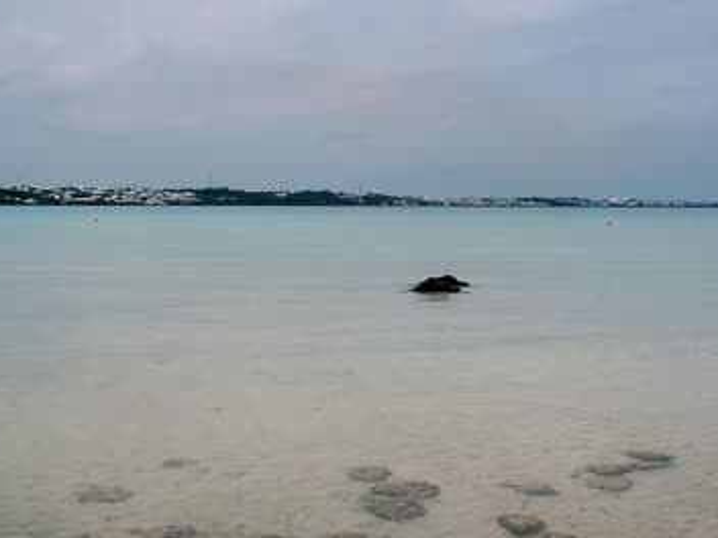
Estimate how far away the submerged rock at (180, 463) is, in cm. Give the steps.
Opposite edges: (161, 463), (198, 463)
Real size: about 38.8 cm
Size in the image = 198 - 161 = 37 px
Focal length: about 850 px
Distance from the camera = focal length * real size / size in the image = 850 * 38.8 / 37 = 891.4 cm
